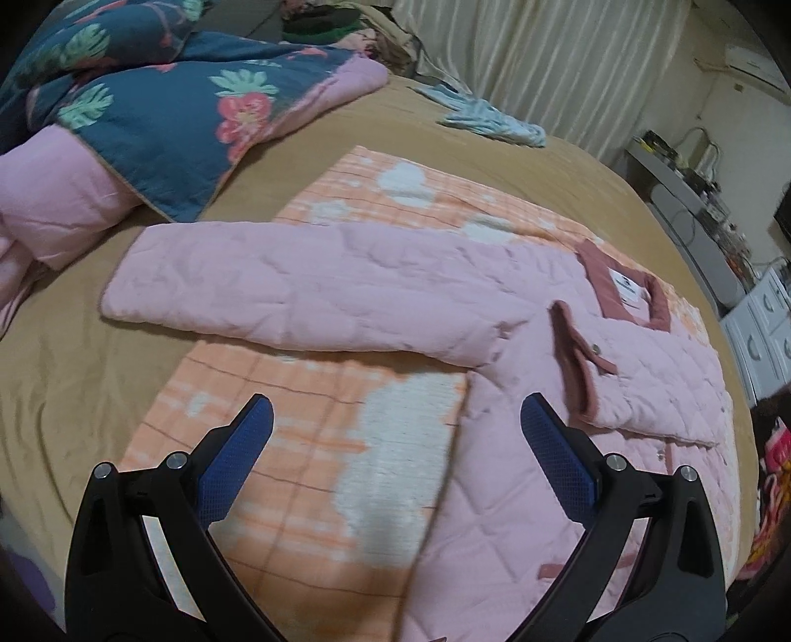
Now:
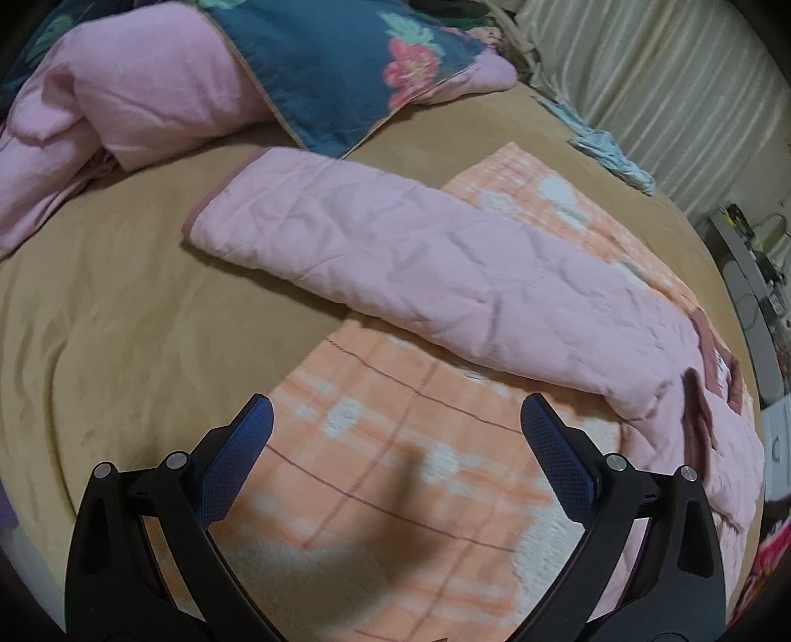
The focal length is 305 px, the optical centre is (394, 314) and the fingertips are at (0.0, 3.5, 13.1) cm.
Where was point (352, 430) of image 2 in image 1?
[203, 411]
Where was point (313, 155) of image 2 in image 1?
[172, 225]
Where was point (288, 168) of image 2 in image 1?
[154, 243]
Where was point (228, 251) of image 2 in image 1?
[124, 315]
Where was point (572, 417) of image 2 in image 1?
[387, 376]
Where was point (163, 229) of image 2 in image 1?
[87, 310]
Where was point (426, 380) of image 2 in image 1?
[252, 369]
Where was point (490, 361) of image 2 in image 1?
[289, 344]
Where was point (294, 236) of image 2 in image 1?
[157, 294]
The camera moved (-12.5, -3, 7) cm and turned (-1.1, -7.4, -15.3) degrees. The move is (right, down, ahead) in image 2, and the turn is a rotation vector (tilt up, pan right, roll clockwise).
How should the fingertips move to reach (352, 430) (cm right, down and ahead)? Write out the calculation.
In image 1: (203, 411)
Lens distortion: too large to triangulate
Depth by eye ≈ 16.3 cm
Right of the camera ≈ -2.4 cm
Down from the camera ≈ 6.6 cm
Offset = (right, down, depth) − fingertips = (-2.4, 6.6, 16.3) − (0.0, 3.5, 13.1) = (-2.4, 3.1, 3.2) cm
Is that point where the fingertips would close? no
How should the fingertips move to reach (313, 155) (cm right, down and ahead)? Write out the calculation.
In image 1: (172, 225)
Lens distortion: too large to triangulate
Depth by eye ≈ 26.4 cm
Right of the camera ≈ -8.0 cm
Down from the camera ≈ -15.7 cm
Offset = (right, down, depth) − fingertips = (-8.0, -15.7, 26.4) − (0.0, 3.5, 13.1) = (-8.0, -19.2, 13.3) cm
Is that point where the fingertips would close? no
